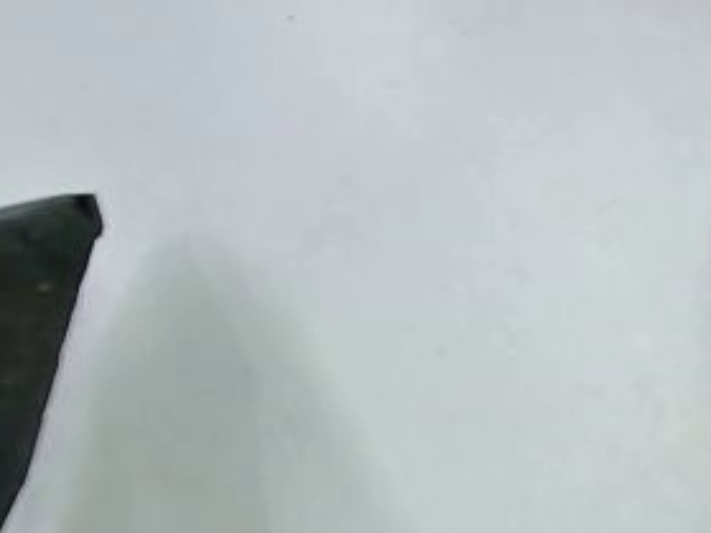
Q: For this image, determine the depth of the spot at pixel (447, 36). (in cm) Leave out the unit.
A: 13.0
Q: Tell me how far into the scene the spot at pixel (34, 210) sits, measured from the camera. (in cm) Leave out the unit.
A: 8.3
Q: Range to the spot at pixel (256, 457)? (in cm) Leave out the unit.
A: 9.4
